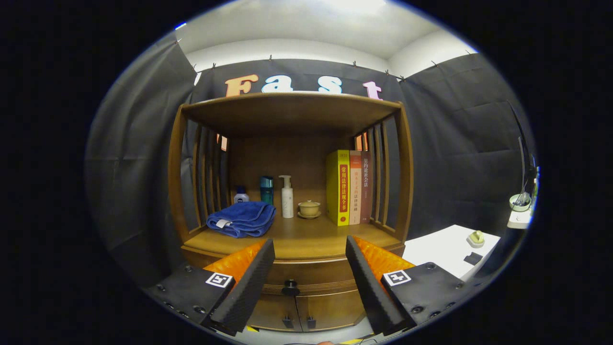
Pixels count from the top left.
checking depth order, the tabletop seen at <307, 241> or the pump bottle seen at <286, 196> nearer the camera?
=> tabletop
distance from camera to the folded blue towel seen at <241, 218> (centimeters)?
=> 38.5
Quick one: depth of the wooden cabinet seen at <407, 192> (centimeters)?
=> 30.6
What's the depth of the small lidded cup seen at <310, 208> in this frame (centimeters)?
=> 55.2
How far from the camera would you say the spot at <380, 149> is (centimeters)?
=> 53.1
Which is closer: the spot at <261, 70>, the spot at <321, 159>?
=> spot at <321, 159>
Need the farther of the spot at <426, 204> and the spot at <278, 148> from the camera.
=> spot at <426, 204>
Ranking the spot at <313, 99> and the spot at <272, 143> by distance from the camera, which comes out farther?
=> spot at <272, 143>
